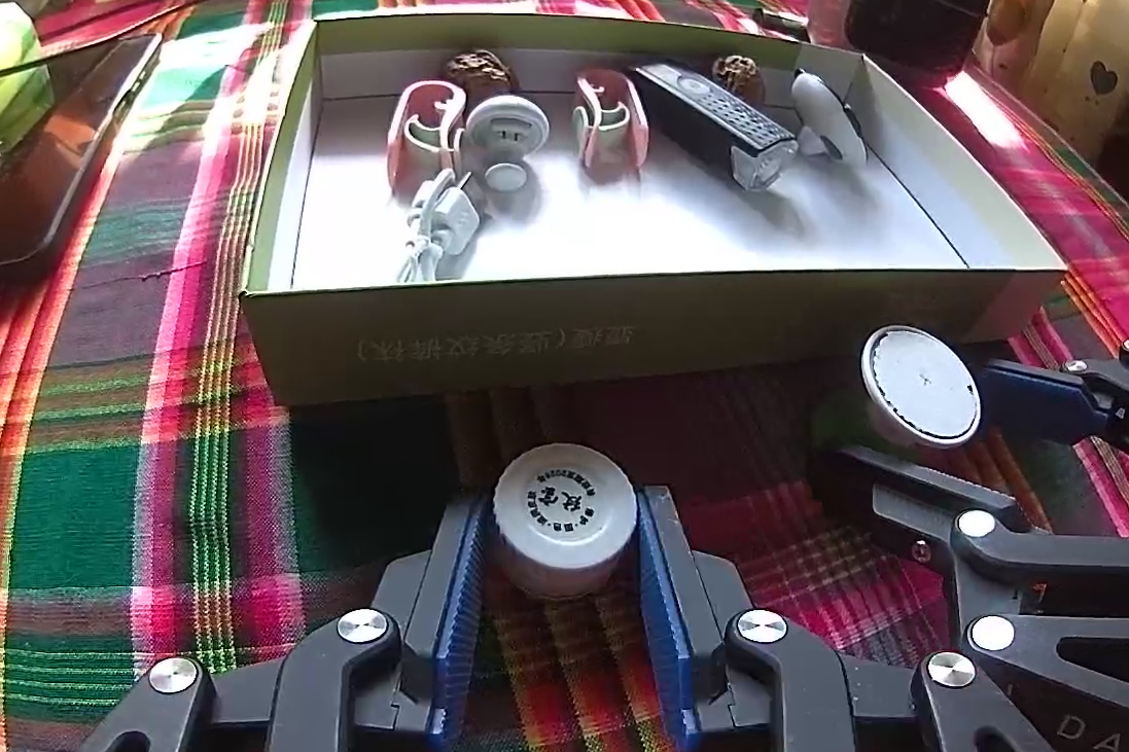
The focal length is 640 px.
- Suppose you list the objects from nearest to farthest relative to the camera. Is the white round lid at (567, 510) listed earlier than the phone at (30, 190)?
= yes
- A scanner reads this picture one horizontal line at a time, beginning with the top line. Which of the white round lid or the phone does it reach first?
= the phone
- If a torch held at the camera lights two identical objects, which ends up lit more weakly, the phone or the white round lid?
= the phone
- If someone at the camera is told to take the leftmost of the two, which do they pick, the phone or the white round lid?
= the phone
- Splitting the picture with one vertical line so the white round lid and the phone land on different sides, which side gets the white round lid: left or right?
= right
